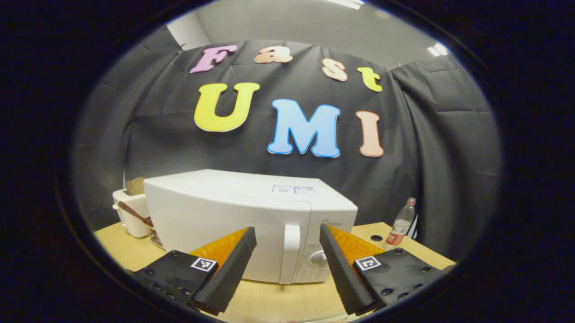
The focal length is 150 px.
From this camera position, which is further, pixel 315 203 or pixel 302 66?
pixel 302 66

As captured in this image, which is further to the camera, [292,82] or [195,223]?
[292,82]

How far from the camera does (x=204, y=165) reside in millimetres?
591

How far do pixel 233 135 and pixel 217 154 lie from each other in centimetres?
12.7

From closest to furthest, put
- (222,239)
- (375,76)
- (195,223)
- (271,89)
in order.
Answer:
(222,239), (195,223), (271,89), (375,76)

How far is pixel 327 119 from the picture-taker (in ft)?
2.334

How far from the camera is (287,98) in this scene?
693 mm

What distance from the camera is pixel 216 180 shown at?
31.8 cm

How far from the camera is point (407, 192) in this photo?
67.4 cm

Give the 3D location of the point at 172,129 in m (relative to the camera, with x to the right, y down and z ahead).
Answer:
(-0.605, -0.202, 0.550)

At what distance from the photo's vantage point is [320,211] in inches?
7.69

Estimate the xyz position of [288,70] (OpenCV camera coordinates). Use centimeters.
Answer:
(0.2, -65.7, 71.0)

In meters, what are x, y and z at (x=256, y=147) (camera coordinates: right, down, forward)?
(-0.145, -0.087, 0.652)

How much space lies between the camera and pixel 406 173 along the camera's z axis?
69.4 centimetres

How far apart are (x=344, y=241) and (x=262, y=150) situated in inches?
23.39

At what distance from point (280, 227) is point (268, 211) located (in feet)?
0.117

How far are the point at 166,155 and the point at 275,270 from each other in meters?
0.735

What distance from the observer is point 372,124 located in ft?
2.463

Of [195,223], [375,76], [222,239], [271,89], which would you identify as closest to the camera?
[222,239]

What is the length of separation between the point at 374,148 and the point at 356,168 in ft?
0.639

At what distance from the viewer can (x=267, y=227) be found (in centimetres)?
19.4

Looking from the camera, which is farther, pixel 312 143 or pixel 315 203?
pixel 312 143

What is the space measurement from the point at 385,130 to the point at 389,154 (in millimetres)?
185
